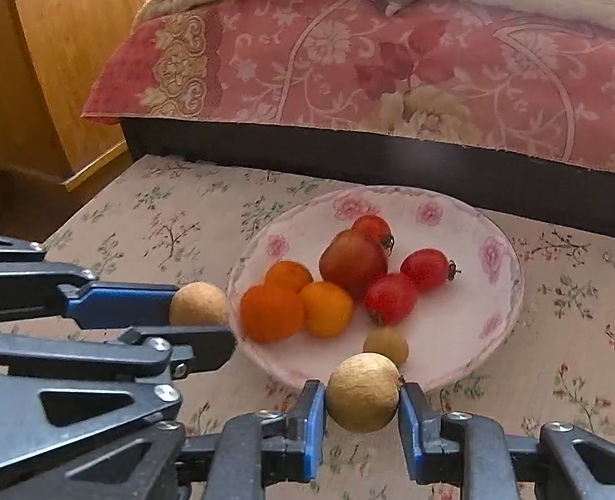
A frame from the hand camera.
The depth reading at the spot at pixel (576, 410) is 8.5 in.
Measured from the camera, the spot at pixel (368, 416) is 5.1 in away.
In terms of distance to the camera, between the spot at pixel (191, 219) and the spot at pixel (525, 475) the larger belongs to the spot at pixel (191, 219).
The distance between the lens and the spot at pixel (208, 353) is 6.6 in.
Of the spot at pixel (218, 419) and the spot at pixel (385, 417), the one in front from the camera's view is the spot at pixel (385, 417).
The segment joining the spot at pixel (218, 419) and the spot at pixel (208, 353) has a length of 4.3 in.
